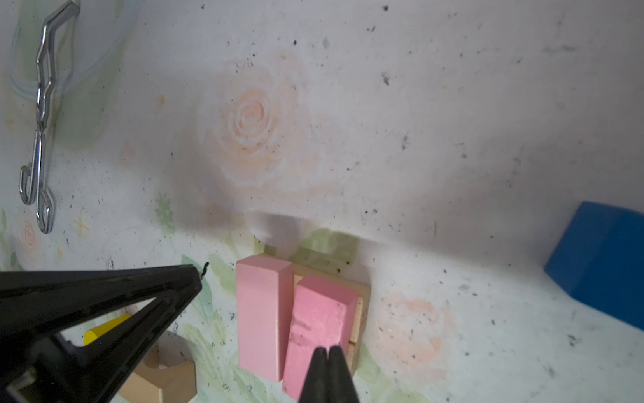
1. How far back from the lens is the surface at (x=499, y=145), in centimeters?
roughly 11.2cm
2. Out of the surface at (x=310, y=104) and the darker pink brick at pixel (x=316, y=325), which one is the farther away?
the surface at (x=310, y=104)
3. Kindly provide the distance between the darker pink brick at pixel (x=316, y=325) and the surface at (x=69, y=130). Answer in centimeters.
roughly 31.8cm
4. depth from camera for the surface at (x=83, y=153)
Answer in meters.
roughly 0.265m
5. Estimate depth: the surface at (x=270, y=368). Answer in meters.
roughly 0.140m
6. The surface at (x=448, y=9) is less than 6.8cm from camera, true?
no
